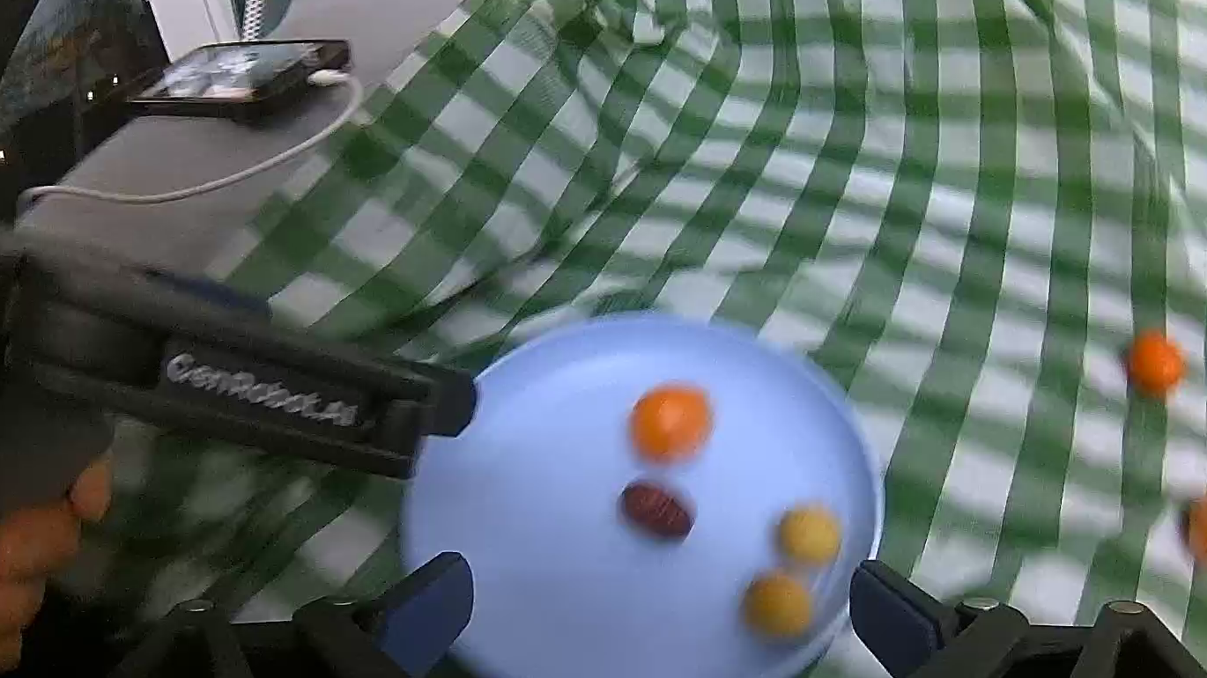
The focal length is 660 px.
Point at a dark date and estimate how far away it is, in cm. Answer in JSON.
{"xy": [646, 505], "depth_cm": 26.7}
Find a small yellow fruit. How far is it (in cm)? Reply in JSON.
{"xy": [778, 605], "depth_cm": 23.4}
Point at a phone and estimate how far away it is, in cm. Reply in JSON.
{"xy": [229, 80], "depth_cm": 27.2}
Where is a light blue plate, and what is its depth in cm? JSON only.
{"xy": [606, 625], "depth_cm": 24.8}
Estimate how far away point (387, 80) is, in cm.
32.5
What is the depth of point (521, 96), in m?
0.39
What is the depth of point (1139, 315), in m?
0.34
